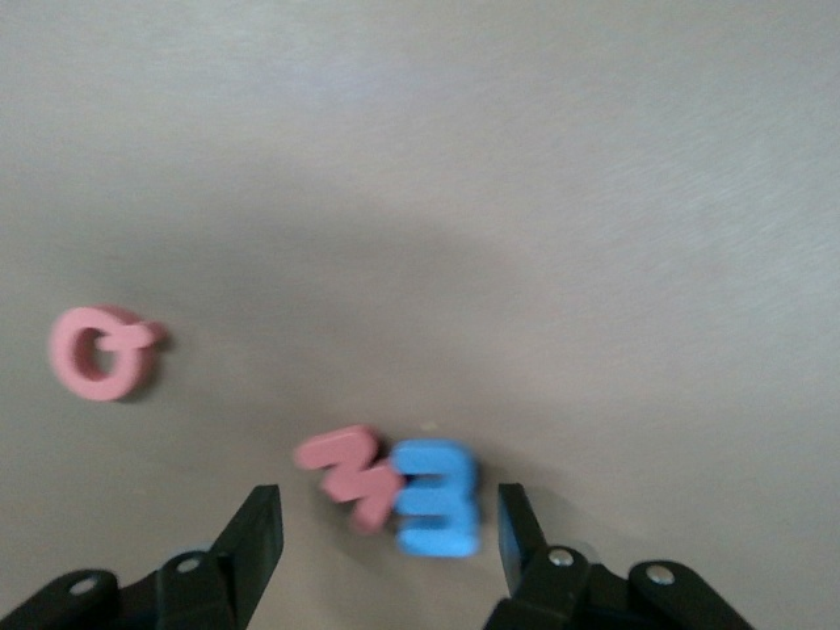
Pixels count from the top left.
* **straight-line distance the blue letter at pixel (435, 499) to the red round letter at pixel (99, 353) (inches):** 5.0
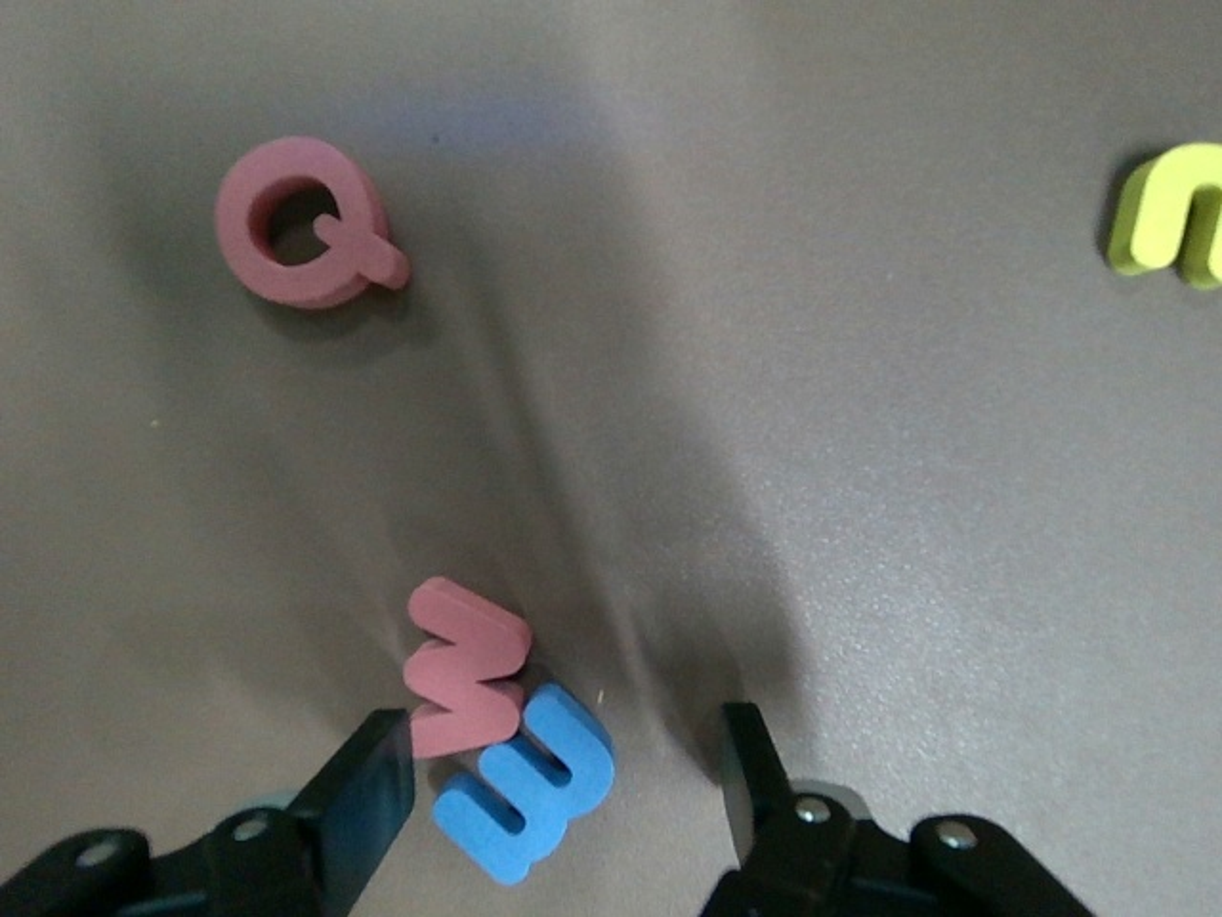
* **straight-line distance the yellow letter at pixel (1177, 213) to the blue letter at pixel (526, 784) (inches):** 6.6
